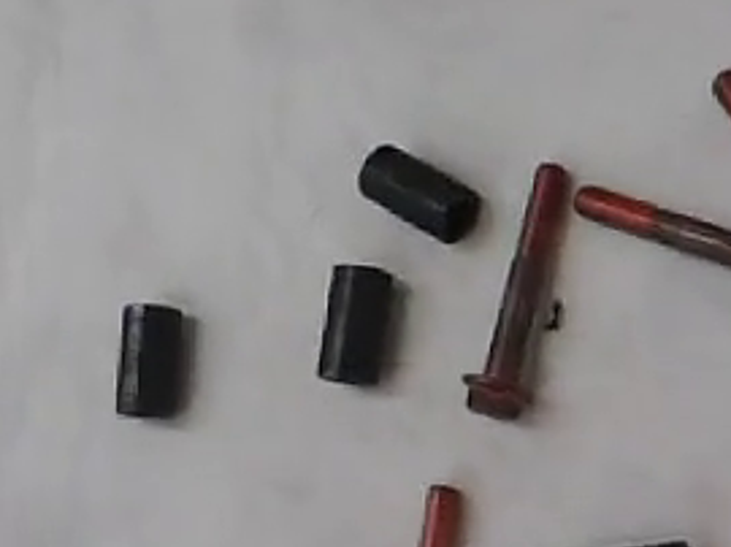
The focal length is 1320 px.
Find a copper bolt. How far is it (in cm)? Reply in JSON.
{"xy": [499, 394], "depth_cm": 37.2}
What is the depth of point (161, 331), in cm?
42.5
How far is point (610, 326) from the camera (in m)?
0.378
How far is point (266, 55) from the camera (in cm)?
44.5
